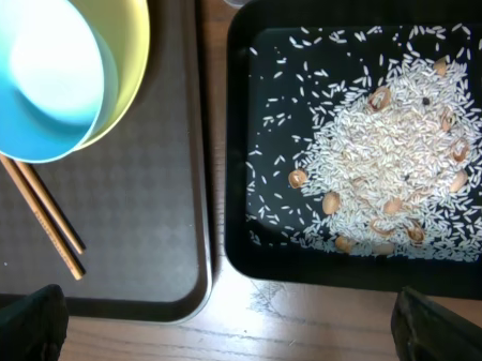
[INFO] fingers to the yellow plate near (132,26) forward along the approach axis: 21 cm
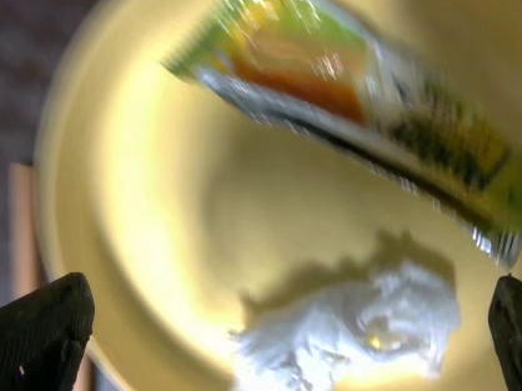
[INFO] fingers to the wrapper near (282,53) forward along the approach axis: 7 cm
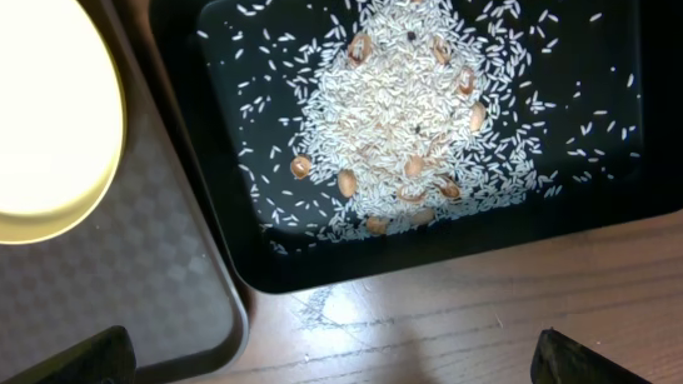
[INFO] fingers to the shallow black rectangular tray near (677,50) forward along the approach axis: 16 cm
